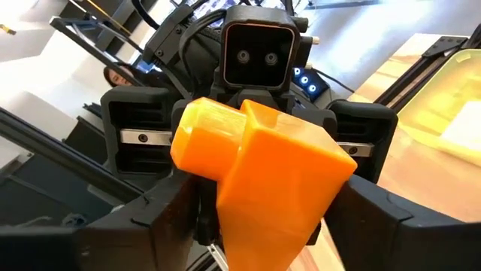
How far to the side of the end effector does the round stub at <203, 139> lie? 22 millimetres left.
